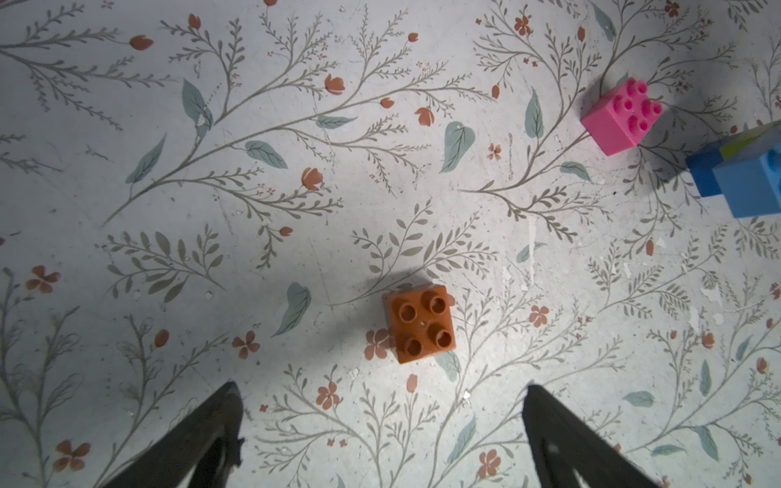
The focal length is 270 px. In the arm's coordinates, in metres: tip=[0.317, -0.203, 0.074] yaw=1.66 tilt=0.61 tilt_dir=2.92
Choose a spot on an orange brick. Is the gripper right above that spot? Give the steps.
Orange brick: pixel (420, 323)
Where the gripper would land: (369, 353)
Offset right in the picture ≈ 0.024 m
Offset up in the picture ≈ 0.017 m
Picture right, in the arm's axes = (cos(yaw), sin(yaw)) = (cos(1.66), sin(1.66)) = (-0.089, 0.996)
Picture up, in the arm's axes = (-sin(yaw), cos(yaw)) = (-0.996, -0.089)
Move = offset right × picture right + offset up × picture up = 0.024 × (-0.089, 0.996) + 0.017 × (-0.996, -0.089) = (-0.019, 0.022) m
New position = tip + move = (0.317, -0.203) + (-0.019, 0.022) = (0.298, -0.181) m
Length of the move = √((-0.019)² + 0.022²) = 0.029 m
Lined up (within 0.02 m)? 0.029 ≥ 0.02, so no
